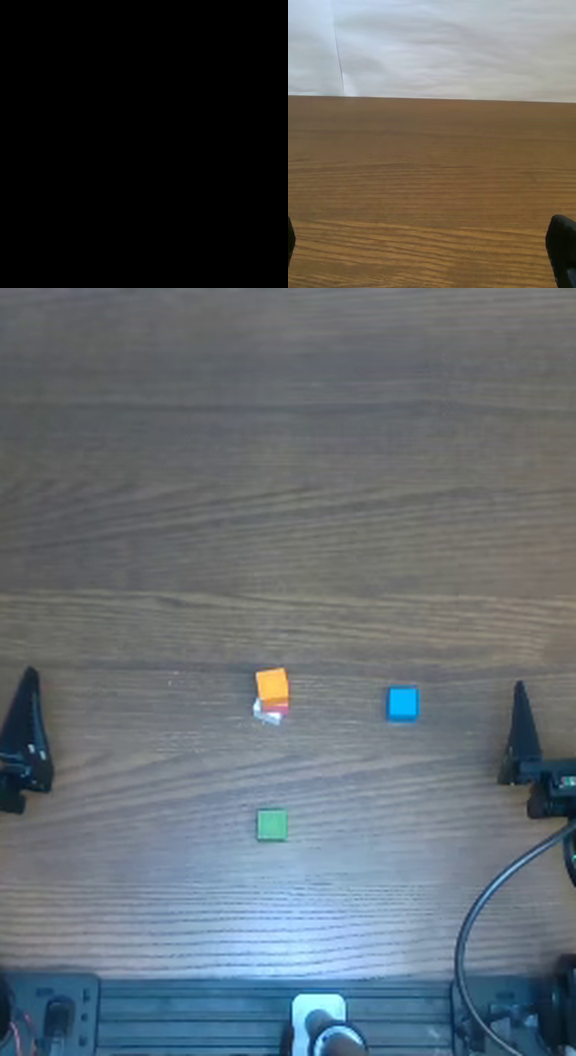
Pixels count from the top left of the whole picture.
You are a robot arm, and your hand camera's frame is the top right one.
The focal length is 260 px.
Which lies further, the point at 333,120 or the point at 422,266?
the point at 333,120

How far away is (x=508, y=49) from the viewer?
1.832ft

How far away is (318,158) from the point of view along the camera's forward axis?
0.417 m

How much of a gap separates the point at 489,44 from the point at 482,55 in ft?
0.083

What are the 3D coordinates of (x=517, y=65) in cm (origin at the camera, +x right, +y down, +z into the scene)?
(18.5, -17.1, 57.6)

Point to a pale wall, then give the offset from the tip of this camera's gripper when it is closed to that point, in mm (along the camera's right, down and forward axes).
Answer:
(485,43), offset (115, -241, 454)

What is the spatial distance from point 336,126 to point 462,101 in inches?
11.38

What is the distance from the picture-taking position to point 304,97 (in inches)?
24.63

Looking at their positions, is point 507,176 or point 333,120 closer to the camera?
point 507,176

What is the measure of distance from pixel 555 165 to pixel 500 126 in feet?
0.438

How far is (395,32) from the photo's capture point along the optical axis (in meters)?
0.547

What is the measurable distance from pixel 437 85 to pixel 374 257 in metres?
0.428

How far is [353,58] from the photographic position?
58.0 centimetres

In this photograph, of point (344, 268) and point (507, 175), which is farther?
point (507, 175)

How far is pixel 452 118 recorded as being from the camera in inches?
21.35

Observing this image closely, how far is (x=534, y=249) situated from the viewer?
0.939 ft

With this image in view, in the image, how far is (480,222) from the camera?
316mm

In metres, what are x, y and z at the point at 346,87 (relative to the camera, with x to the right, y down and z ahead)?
(-0.205, -0.135, 0.620)
